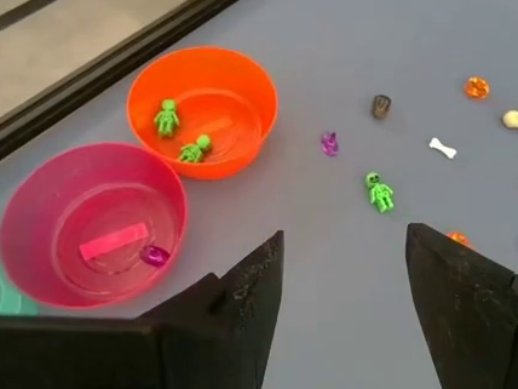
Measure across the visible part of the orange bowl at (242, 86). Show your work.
Real size: about 12.0 cm
Edges: (150, 63), (259, 152)
Size in the image = sqrt((259 - 150)^2 + (152 - 63)^2) = 141 px
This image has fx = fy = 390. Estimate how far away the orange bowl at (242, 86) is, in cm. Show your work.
Depth = focal length * real size / size in the image = 390 * 12.0 / 141 = 33.2 cm
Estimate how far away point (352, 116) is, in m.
0.378
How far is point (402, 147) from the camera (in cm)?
36.7
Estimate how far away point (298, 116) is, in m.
0.371
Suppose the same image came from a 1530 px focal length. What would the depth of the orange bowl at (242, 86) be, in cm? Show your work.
Depth = focal length * real size / size in the image = 1530 * 12.0 / 141 = 130.2 cm
